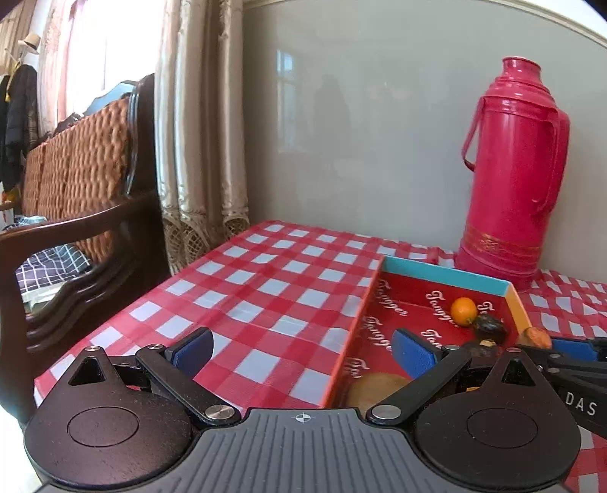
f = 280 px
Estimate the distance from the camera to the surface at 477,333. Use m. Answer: 0.259 m
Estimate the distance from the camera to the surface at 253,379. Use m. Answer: 0.231 m
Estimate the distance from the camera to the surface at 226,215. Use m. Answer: 0.617 m
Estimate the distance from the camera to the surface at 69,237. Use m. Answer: 0.424 m
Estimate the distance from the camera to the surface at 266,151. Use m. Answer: 0.606 m
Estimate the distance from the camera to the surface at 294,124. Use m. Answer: 0.556 m
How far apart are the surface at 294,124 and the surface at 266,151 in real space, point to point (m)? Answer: 0.093 m
